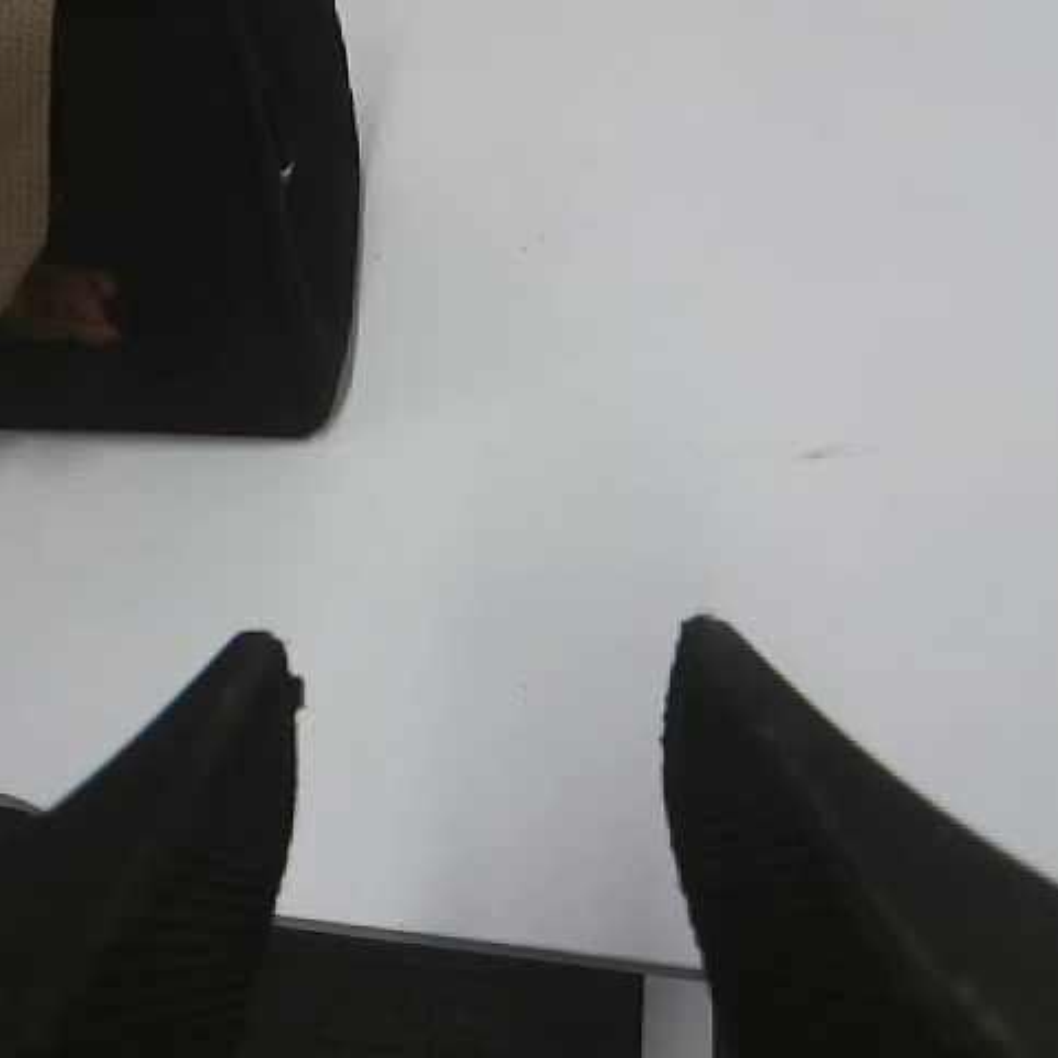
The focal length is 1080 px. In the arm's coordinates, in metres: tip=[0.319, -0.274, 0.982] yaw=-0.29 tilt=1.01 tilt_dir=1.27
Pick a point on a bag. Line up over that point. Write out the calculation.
Bag: at (164, 199)
Spot straight below the gripper: (460, 1004)
Offset right in the picture ~ -0.085 m
Offset up in the picture ~ 0.194 m
Picture right, in the arm's axes = (cos(yaw), sin(yaw)) = (cos(-0.29), sin(-0.29)) = (0.958, -0.286)
Picture up, in the arm's axes = (-sin(yaw), cos(yaw)) = (0.286, 0.958)
Move = offset right * picture right + offset up * picture up = -0.085 * (0.958, -0.286) + 0.194 * (0.286, 0.958) = (-0.026, 0.210) m
New position = tip + move = (0.319, -0.274) + (-0.026, 0.210) = (0.293, -0.064) m
Distance to move = sqrt((-0.026)**2 + 0.210**2) = 0.212 m
Already lined up (within 0.02 m)? 0.212 >= 0.02, so no
